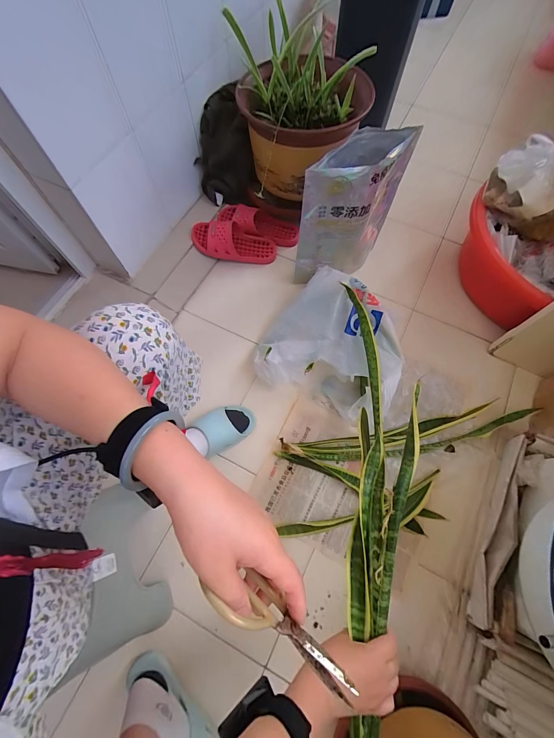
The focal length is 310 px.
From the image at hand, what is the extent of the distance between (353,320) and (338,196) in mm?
282

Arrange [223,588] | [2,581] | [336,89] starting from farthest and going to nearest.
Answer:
[336,89]
[2,581]
[223,588]

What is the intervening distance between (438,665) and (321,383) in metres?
0.61

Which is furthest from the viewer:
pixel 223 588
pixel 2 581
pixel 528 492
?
pixel 528 492

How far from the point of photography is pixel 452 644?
0.62 m

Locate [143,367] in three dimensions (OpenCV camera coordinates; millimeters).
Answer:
(-151, -2, 353)

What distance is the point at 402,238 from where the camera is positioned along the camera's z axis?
913 mm

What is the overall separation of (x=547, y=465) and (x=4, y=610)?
0.90 m

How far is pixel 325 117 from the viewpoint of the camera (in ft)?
2.48

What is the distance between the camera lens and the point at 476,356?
2.737ft

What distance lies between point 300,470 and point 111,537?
0.40m

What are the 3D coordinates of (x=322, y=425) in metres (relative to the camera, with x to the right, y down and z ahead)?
(0.112, 0.140, 0.770)

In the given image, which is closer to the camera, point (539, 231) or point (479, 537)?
point (479, 537)

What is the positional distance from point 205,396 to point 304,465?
296mm

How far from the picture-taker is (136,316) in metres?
0.36

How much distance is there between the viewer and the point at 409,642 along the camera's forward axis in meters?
0.62

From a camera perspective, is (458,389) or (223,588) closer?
(223,588)

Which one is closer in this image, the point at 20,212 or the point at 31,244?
the point at 20,212

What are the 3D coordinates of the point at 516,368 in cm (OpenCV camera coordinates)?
(63.0, -0.1, 82.0)

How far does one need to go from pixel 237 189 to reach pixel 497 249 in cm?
70.0

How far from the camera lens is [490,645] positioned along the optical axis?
0.60 m

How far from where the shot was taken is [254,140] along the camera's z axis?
77.1cm

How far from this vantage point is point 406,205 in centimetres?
116.9
